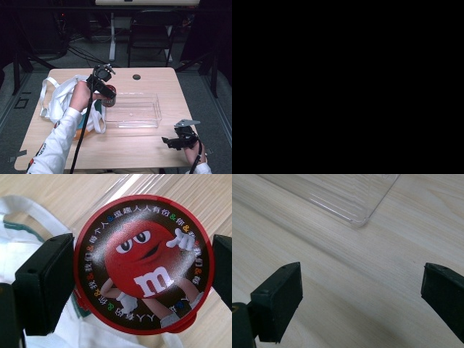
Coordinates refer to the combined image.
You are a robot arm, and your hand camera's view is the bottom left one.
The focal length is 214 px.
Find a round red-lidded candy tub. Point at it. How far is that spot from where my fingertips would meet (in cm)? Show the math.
Where the fingertips would meet: pixel (148, 260), depth ≈ 11.2 cm
Round red-lidded candy tub: pixel (143, 263), depth ≈ 9.7 cm
Forward = object depth − fingertip depth = 9.7 − 11.2 = -1.5 cm
Right of the fingertips ≈ -0.3 cm
Down from the fingertips ≈ 0.0 cm
Straight-line distance = √(forward² + right² + down²) = √((-1.5)² + (-0.3)² + 0.0²) = 1.5 cm
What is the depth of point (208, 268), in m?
0.097
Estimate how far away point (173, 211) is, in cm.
9.9
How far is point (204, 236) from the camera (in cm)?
9.8
